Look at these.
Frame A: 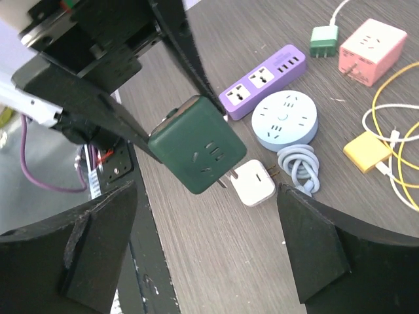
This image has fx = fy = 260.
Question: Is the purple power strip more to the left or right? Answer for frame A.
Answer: right

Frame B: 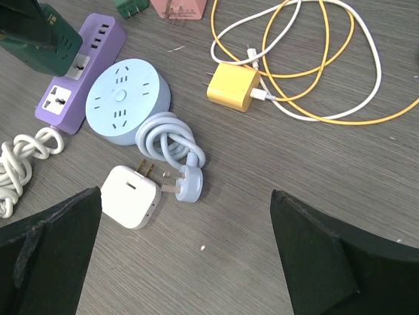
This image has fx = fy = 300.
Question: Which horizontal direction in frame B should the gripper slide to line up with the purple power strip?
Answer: left

